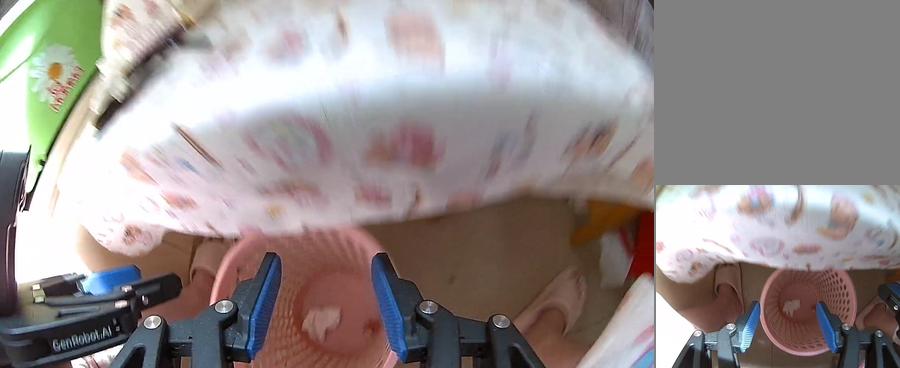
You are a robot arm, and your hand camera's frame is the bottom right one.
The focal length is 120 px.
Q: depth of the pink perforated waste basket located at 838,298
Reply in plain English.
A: The estimated depth of the pink perforated waste basket located at 838,298 from the camera is 33.5cm.
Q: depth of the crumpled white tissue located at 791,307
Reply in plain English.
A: The estimated depth of the crumpled white tissue located at 791,307 from the camera is 45.8cm.
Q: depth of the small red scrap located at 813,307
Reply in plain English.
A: The estimated depth of the small red scrap located at 813,307 from the camera is 46.7cm.
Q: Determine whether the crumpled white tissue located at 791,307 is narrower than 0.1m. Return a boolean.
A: true
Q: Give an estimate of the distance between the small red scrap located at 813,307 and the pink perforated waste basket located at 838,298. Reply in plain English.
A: The actual distance between the small red scrap located at 813,307 and the pink perforated waste basket located at 838,298 is close to 15.6cm.
